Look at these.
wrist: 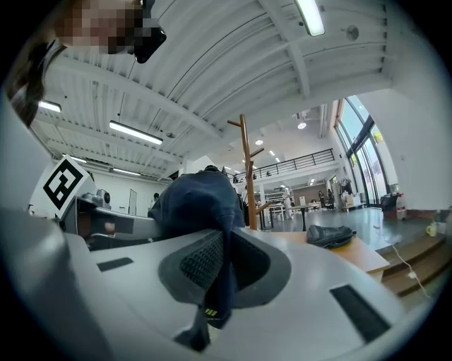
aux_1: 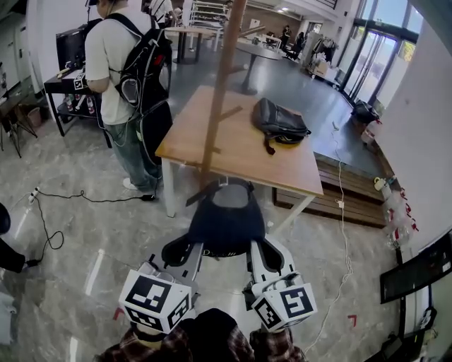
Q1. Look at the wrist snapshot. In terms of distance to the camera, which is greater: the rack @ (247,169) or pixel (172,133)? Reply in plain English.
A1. Pixel (172,133) is further.

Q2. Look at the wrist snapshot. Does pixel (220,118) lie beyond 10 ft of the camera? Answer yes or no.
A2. no

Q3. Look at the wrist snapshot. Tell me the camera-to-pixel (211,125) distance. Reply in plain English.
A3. Its depth is about 7 ft.

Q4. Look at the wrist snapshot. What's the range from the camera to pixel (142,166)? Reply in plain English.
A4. Depth: 13 ft.

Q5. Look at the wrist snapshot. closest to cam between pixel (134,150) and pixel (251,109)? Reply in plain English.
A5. Pixel (251,109).

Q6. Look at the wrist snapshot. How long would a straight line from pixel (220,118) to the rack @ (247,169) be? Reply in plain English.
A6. Around 7 ft.

